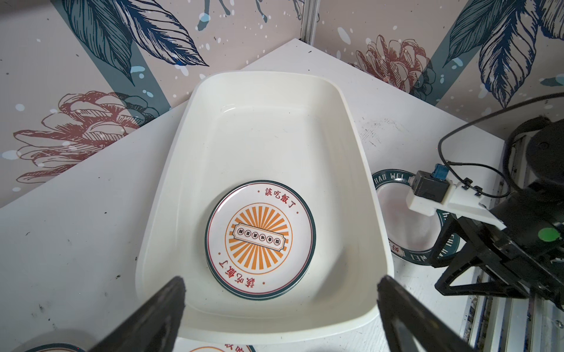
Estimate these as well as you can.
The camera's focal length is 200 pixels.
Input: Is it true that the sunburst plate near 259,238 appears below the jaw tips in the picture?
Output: No.
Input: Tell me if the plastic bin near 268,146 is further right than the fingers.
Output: No.
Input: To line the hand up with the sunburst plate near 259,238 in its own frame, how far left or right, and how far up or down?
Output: Left by 3.1 cm, down by 15.2 cm.
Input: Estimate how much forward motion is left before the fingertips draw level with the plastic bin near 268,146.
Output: ~37.2 cm.
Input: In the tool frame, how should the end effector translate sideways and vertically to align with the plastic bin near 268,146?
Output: Left by 2.2 cm, down by 6.8 cm.
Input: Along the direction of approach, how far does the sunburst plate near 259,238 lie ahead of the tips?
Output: ~18.8 cm.
